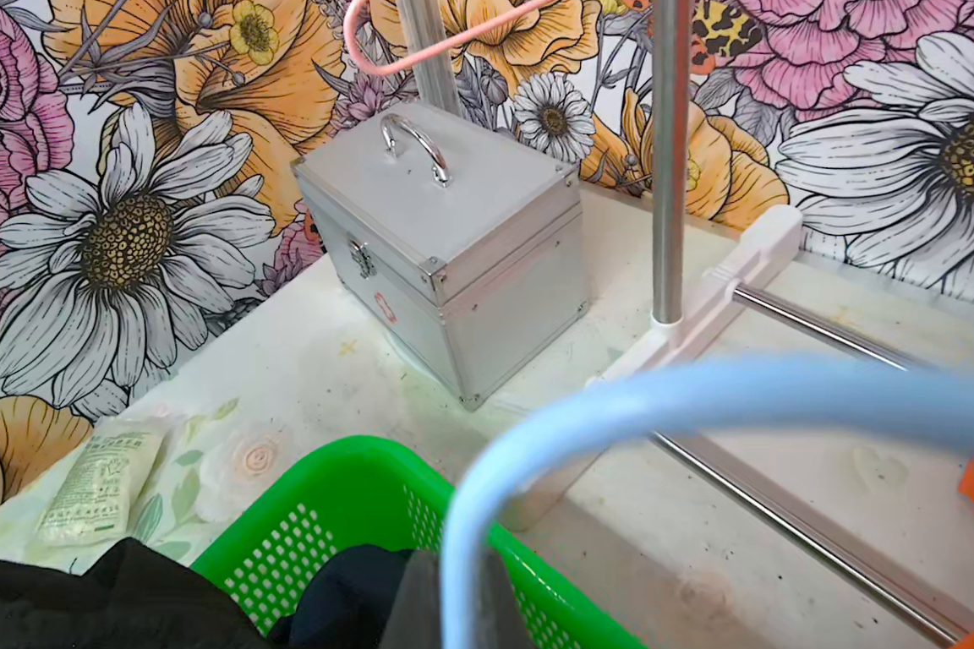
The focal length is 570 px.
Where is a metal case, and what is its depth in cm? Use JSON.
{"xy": [446, 213], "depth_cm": 46.0}
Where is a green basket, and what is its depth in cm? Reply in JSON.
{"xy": [362, 494], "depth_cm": 40.5}
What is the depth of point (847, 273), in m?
0.539
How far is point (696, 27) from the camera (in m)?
0.538
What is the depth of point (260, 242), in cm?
71.3
